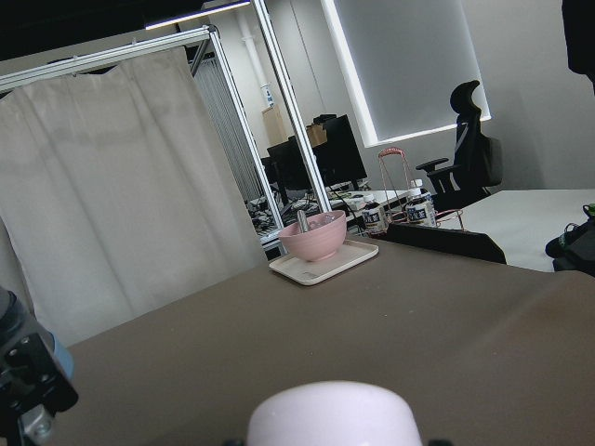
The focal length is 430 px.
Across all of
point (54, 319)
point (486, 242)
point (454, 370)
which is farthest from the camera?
point (54, 319)

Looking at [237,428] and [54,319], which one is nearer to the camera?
[237,428]

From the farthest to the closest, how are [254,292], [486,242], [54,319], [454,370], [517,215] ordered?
[54,319] → [517,215] → [254,292] → [486,242] → [454,370]

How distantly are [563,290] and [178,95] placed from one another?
163.8cm

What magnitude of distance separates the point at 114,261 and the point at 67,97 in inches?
26.86

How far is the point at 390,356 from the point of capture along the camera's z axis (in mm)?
603

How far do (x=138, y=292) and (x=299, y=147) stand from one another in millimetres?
959

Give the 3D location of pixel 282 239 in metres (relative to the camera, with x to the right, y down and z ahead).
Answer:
(-0.045, 0.048, 1.165)

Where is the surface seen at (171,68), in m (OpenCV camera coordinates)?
(-0.540, -0.652, 1.826)

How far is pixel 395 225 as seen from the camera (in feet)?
3.591

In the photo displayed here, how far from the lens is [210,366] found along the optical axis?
0.766 metres

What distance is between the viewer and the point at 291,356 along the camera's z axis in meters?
0.700

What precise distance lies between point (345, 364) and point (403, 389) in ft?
0.383

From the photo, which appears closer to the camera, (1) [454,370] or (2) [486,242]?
(1) [454,370]

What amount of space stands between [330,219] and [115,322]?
3.550 feet

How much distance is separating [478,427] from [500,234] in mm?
866

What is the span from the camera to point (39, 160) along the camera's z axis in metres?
1.678

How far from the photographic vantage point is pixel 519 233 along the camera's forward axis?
1.147 metres

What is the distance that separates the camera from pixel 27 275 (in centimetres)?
167.9

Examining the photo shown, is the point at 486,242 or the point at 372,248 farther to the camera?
the point at 372,248

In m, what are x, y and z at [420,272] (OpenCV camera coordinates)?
(0.243, 0.102, 0.858)

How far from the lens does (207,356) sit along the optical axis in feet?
2.659

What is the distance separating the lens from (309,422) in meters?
0.123
